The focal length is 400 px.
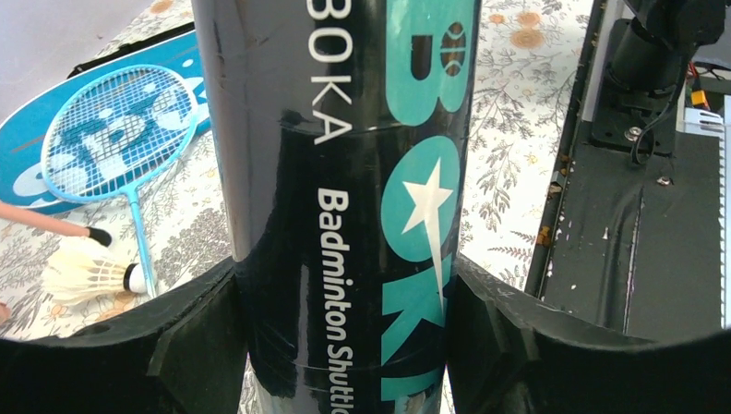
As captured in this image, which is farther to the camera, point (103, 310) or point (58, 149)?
point (58, 149)

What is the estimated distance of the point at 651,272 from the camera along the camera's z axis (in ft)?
1.040

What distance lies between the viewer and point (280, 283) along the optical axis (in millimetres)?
88

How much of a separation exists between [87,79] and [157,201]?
0.268 metres

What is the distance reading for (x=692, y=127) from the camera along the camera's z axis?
38.4 centimetres

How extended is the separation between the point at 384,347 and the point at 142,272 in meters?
0.352

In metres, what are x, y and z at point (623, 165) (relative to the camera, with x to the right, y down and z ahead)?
(0.242, -0.038, 0.373)

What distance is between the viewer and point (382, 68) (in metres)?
0.067

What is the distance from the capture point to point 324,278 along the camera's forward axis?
0.083 meters

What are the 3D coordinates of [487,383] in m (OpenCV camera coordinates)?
(0.028, 0.040, 0.091)

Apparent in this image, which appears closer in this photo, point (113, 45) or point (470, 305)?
point (470, 305)

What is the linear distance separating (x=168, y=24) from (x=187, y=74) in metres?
0.177

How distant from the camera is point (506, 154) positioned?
15.89 inches

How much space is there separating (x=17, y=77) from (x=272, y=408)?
2.289ft

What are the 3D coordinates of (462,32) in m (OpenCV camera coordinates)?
(0.018, -0.032, 0.073)

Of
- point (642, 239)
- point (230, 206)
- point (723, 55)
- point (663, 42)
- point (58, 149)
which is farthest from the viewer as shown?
point (58, 149)

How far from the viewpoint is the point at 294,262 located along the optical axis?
84mm

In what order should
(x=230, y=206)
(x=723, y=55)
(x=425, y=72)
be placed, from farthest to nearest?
1. (x=723, y=55)
2. (x=230, y=206)
3. (x=425, y=72)

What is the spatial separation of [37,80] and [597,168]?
2.485 ft

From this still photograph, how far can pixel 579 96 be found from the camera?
1.409ft

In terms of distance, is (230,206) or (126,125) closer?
(230,206)

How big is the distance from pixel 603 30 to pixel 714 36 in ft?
0.541

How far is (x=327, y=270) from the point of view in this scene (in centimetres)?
8.3
